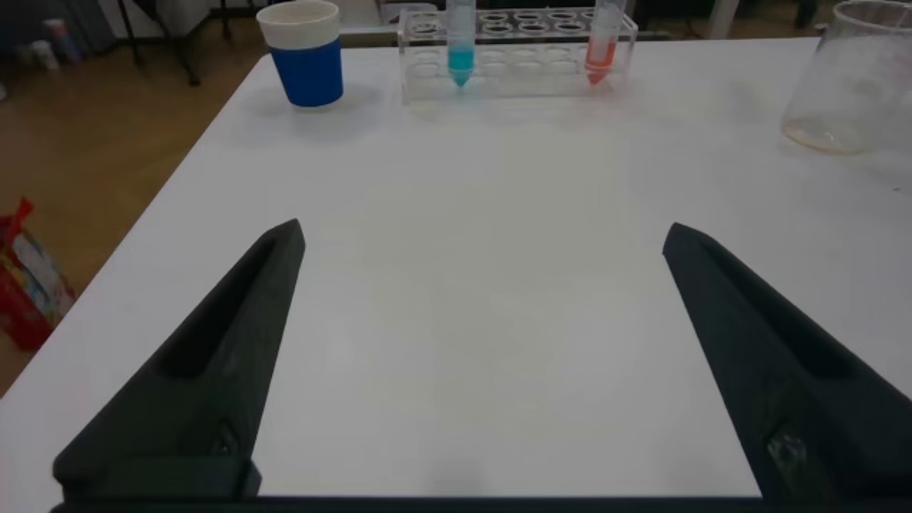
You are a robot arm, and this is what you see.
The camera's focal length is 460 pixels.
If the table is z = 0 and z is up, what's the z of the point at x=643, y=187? 0.000 m.
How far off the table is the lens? 0.228 m.
